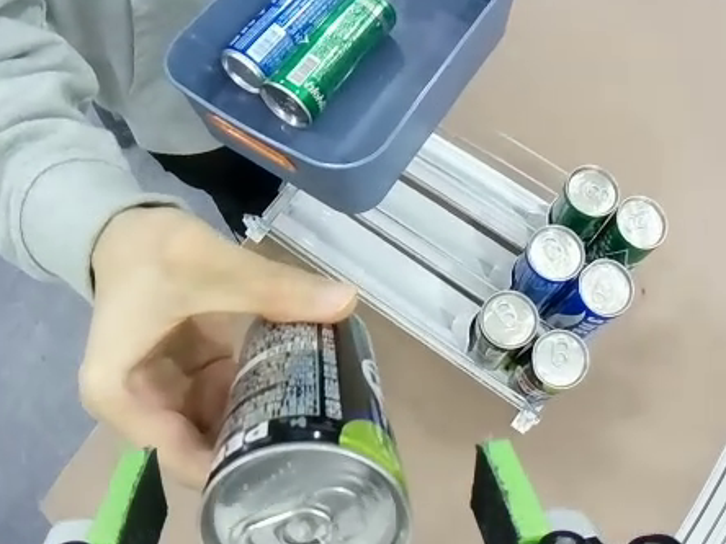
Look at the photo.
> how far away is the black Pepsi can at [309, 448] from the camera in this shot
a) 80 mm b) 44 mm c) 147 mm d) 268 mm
c
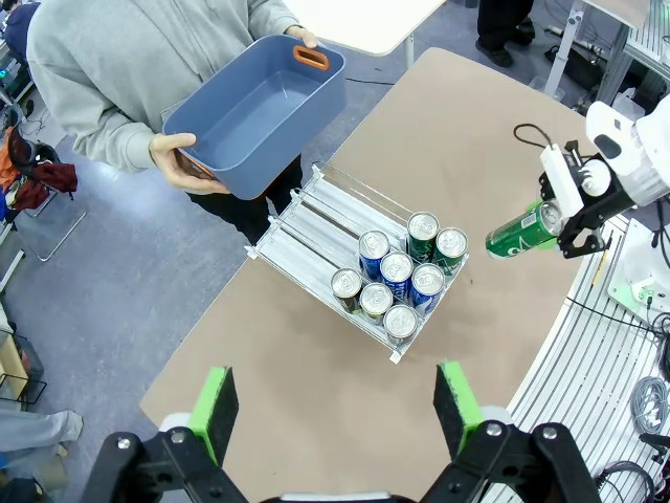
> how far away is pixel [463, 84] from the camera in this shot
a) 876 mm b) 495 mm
a
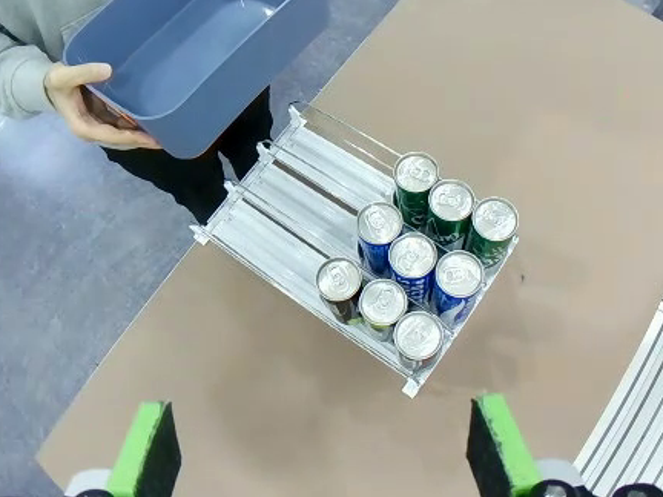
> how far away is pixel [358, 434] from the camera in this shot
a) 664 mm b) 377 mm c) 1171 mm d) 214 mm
a
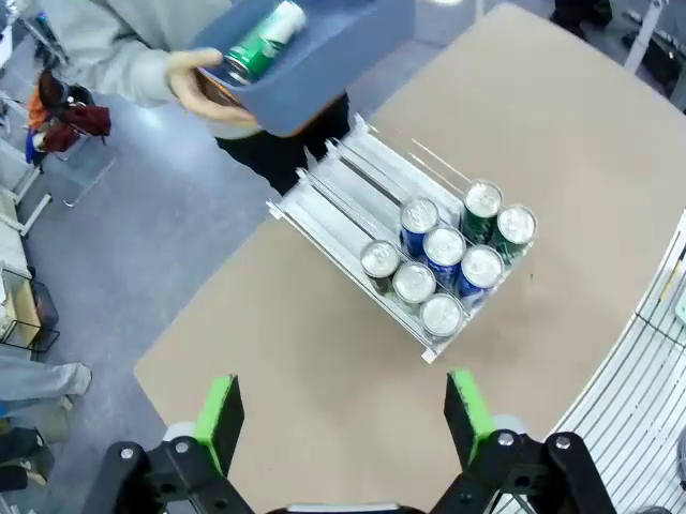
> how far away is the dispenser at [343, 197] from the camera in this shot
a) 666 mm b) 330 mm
a
